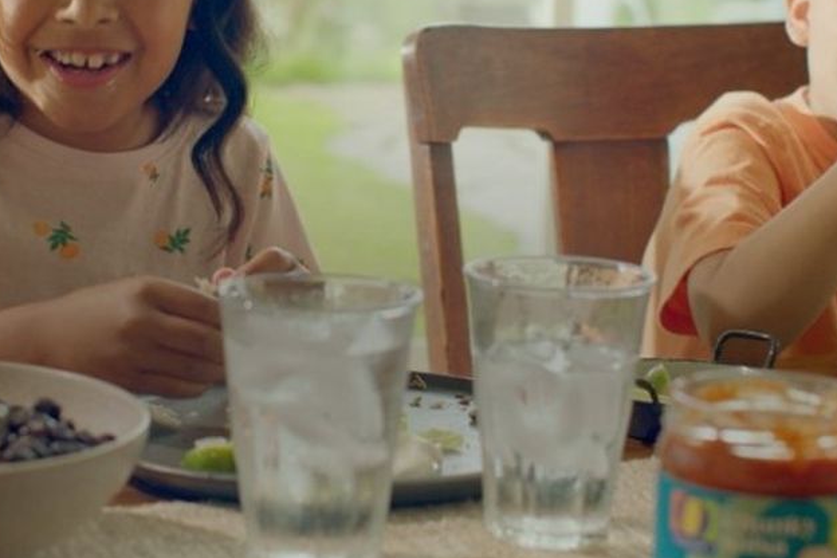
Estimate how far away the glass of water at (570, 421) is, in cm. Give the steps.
Opposite edges: (557, 255), (557, 551)
Physical size ≈ 15.3 cm
Apparent size = 551 − 255 = 296 px
Focal length ≈ 1930 px
Distance from the camera = focal length × physical size ÷ apparent size = 1930 × 15.3 ÷ 296 = 99.8 cm
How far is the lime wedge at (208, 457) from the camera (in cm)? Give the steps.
Opposite edges: (181, 459), (235, 459)
Physical size ≈ 3.0 cm
Apparent size = 235 − 181 = 54 px
Distance from the camera = focal length × physical size ÷ apparent size = 1930 × 3.0 ÷ 54 = 107.2 cm
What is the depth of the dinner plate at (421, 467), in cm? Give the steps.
Opposite edges: (146, 441), (480, 439)
Physical size ≈ 20.1 cm
Apparent size = √((480 − 146)² + (441 − 439)²) = 334 px
Distance from the camera = focal length × physical size ÷ apparent size = 1930 × 20.1 ÷ 334 = 116.1 cm
